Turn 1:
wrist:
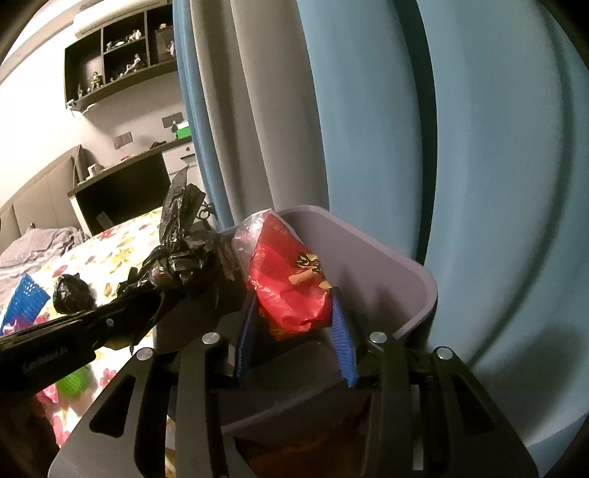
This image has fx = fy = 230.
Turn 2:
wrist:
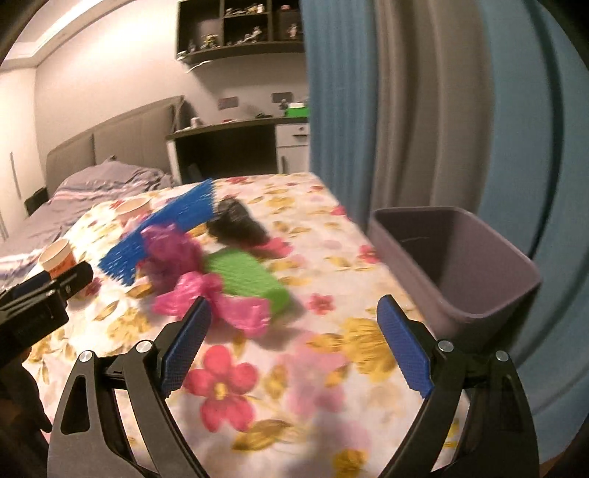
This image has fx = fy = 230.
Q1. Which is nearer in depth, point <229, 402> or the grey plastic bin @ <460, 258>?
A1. The closer one is point <229, 402>.

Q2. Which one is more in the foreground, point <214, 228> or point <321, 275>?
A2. It looks like point <321, 275> is nearer.

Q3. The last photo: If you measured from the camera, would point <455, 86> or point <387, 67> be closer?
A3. Point <455, 86>, I think.

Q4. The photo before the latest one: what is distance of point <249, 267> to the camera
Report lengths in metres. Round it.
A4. 0.14 metres or so.

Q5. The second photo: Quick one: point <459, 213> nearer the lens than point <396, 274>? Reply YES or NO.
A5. NO

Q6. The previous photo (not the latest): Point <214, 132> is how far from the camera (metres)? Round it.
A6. Maybe 0.37 metres.

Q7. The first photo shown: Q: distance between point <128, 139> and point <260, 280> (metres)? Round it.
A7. My estimate is 1.98 metres.

